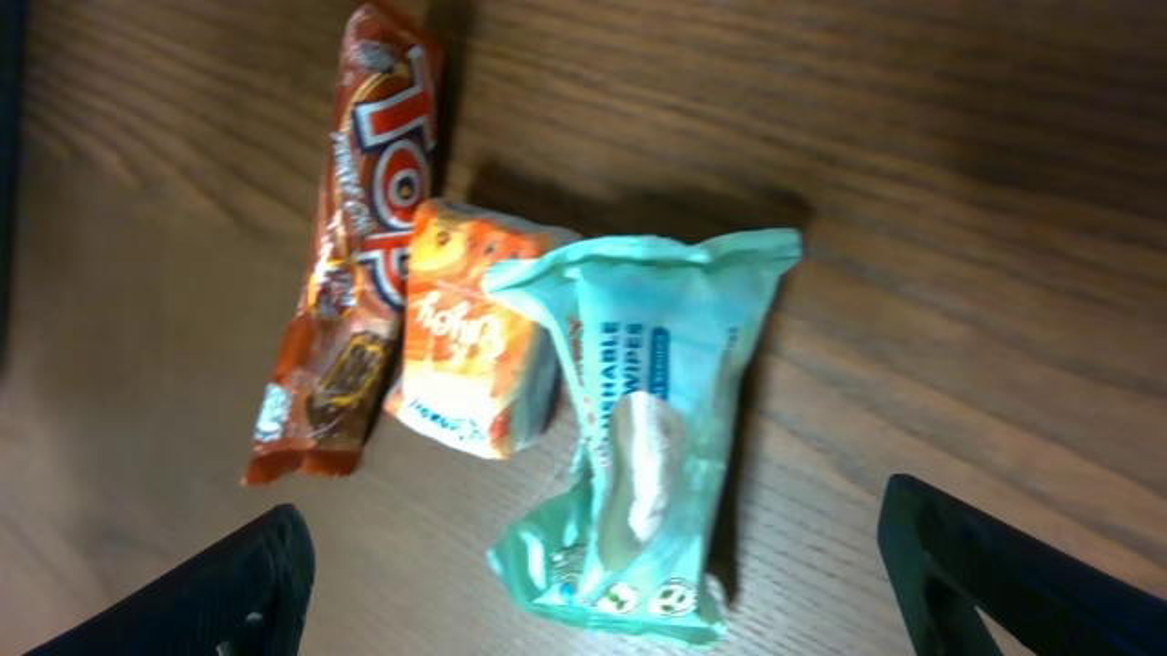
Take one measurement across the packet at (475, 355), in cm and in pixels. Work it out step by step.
True size ≈ 7.3 cm
Edges: (461, 448), (498, 214)
Size in pixels = √((498 - 461)² + (448 - 214)²) = 237 px
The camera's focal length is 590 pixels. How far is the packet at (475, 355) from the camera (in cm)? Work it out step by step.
Depth = focal length × true size / size in pixels = 590 × 7.3 / 237 = 18.2 cm
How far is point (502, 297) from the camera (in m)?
0.158
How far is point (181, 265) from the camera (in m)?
0.283
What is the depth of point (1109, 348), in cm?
14.1
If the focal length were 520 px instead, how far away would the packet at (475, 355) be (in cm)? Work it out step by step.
Depth = focal length × true size / size in pixels = 520 × 7.3 / 237 = 16.0 cm
